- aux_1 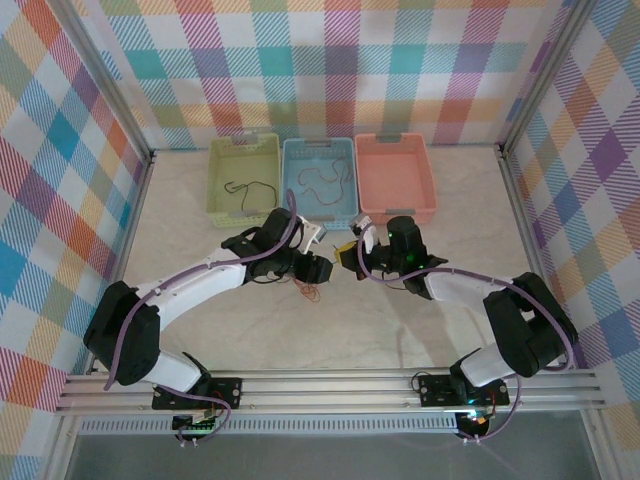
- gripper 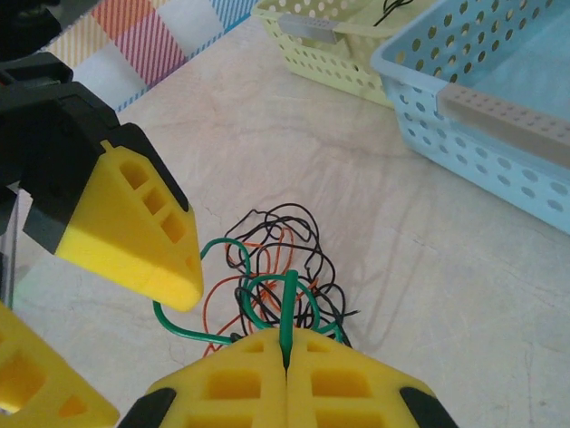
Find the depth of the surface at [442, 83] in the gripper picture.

18.8 cm.

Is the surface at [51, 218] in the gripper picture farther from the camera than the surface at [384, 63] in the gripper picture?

Nope.

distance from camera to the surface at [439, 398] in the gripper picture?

17.8 cm.

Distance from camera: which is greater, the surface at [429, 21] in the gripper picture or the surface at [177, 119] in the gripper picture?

The surface at [177, 119] in the gripper picture.

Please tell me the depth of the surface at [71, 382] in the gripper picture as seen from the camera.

8.1 cm.

